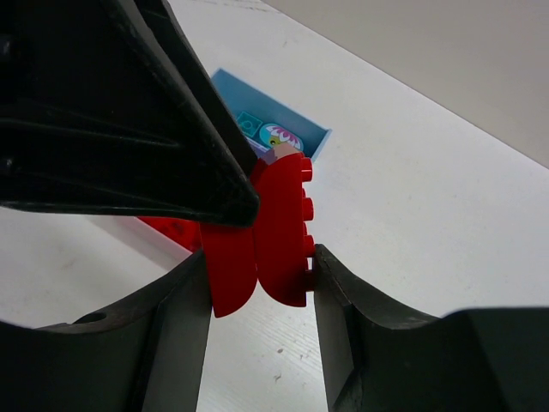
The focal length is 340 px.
* **the light blue tray @ column 307, row 137 depth:** 0.45 metres.
* **the spot at pixel column 361, row 157 vs the spot at pixel column 18, row 275 nearer:** The spot at pixel column 18, row 275.
* **the spot at pixel column 258, row 130/the spot at pixel column 179, row 321 farther from lens:** The spot at pixel column 258, row 130.
* **farthest of the spot at pixel column 520, row 189 and the spot at pixel column 102, row 154:** The spot at pixel column 520, row 189.
* **distance from the spot at pixel column 18, row 275 to the spot at pixel column 520, row 189:** 0.70 metres.
* **distance from the spot at pixel column 102, row 154 to the light blue tray @ column 307, row 137:** 0.37 metres.
